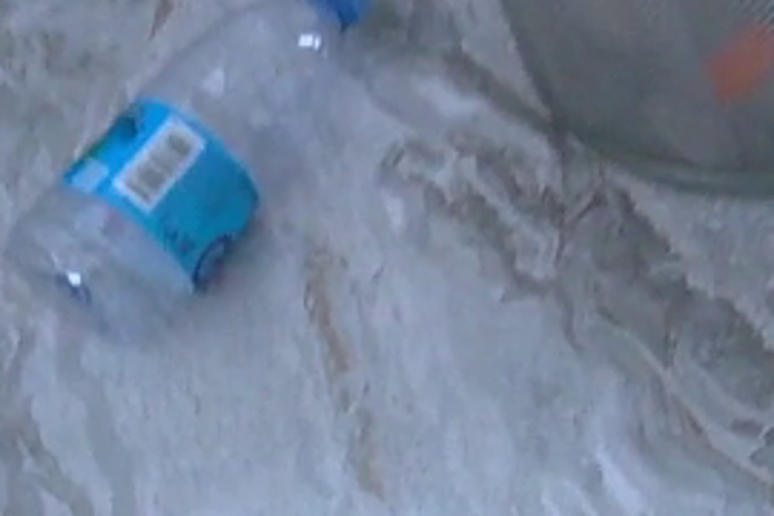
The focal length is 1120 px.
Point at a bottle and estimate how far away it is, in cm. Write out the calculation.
Location: (141, 222)
Edge pixels: (149, 85), (269, 195)
Span in the image = sqrt((269 - 149)^2 + (195 - 85)^2) = 163 px
Real span: about 6.9 cm
Distance = focal length * real span / span in the image = 1120 * 6.9 / 163 = 47.4 cm
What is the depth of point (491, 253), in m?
0.454
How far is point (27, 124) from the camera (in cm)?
58.1
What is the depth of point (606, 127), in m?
0.451
